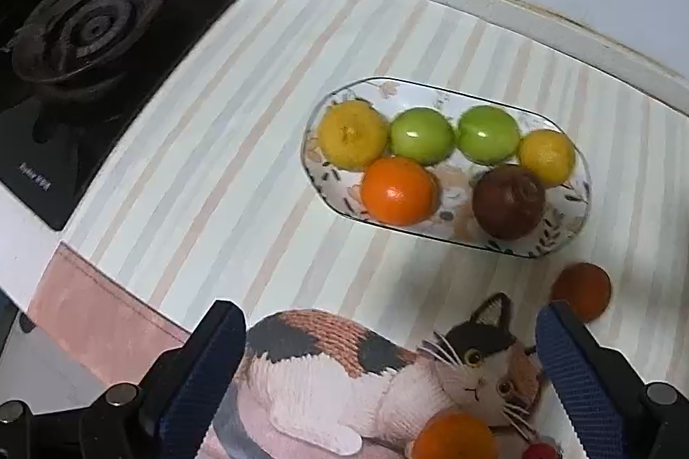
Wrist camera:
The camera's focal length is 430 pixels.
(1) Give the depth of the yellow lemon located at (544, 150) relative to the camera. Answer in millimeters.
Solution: Looks like 373 millimeters.
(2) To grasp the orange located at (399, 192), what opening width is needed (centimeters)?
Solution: Probably around 6.4 centimeters.
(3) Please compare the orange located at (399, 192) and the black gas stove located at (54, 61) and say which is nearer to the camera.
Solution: the orange
